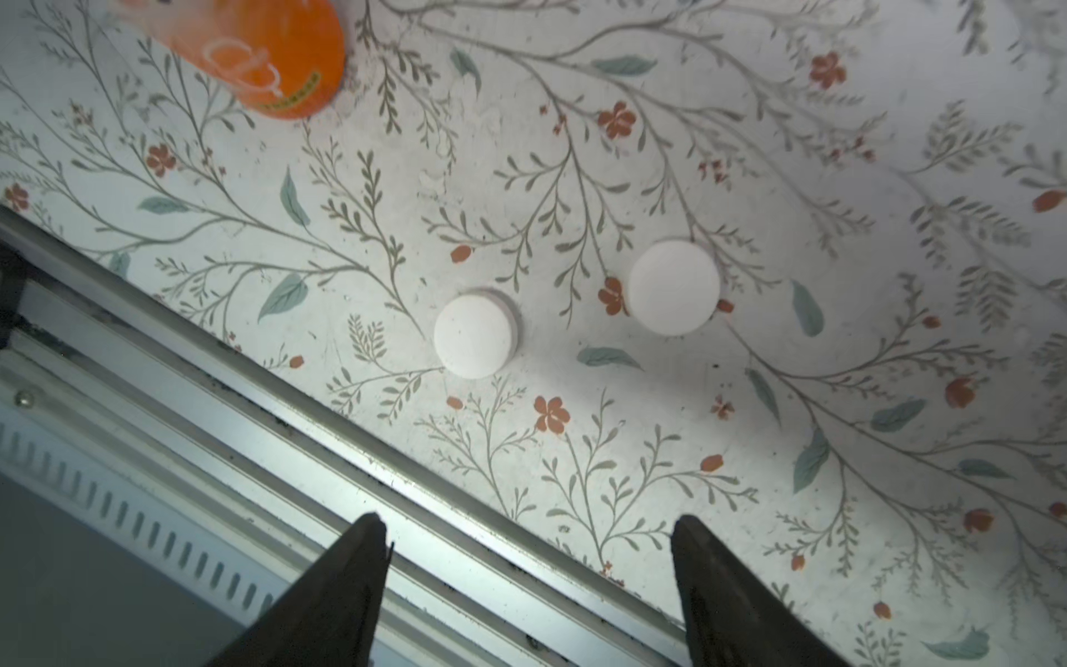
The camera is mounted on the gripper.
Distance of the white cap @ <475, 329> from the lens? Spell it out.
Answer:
Eighteen centimetres.
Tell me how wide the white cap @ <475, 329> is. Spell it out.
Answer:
Four centimetres.
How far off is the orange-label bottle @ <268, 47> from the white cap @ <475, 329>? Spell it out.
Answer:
Thirteen centimetres.
